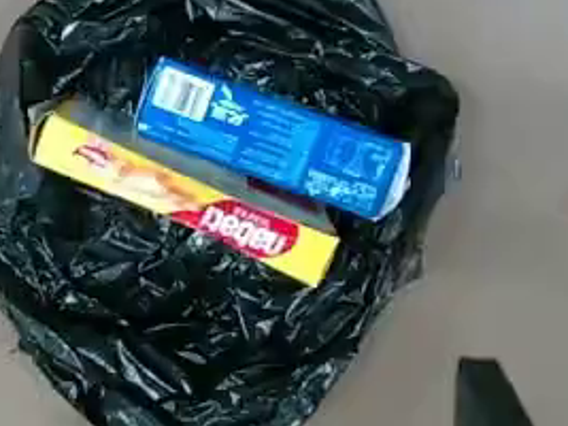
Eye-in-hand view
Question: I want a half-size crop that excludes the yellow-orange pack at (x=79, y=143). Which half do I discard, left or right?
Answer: Left.

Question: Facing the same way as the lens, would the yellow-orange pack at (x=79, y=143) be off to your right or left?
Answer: Left.

